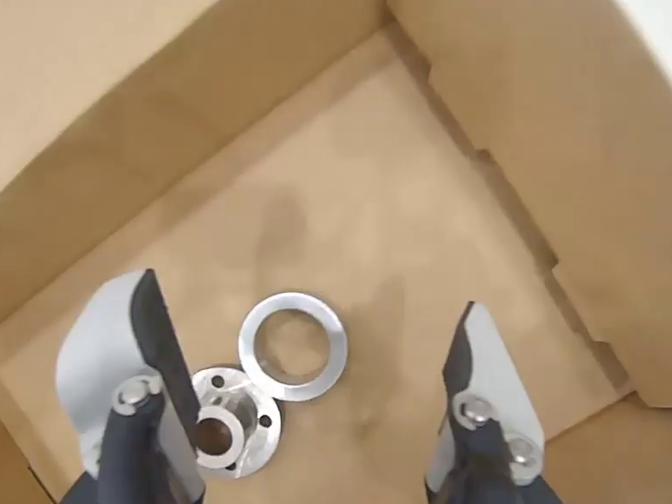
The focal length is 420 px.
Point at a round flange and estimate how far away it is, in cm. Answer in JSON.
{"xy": [292, 301], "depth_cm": 19.3}
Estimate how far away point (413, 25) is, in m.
0.17
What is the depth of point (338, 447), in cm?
20.5
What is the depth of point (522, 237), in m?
0.18
